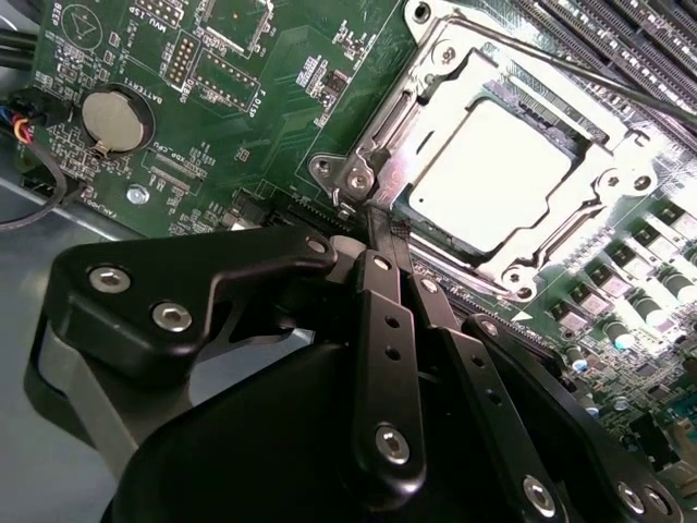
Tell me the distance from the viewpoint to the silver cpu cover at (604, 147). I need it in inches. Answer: Approx. 5.4in
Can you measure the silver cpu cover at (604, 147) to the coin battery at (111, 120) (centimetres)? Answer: Approx. 15.9cm
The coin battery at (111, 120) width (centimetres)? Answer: Approx. 2.2cm
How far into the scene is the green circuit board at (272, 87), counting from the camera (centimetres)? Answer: Approx. 13.7cm
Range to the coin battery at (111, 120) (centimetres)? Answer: Approx. 13.9cm
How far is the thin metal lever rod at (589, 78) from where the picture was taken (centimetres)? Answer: Approx. 12.9cm
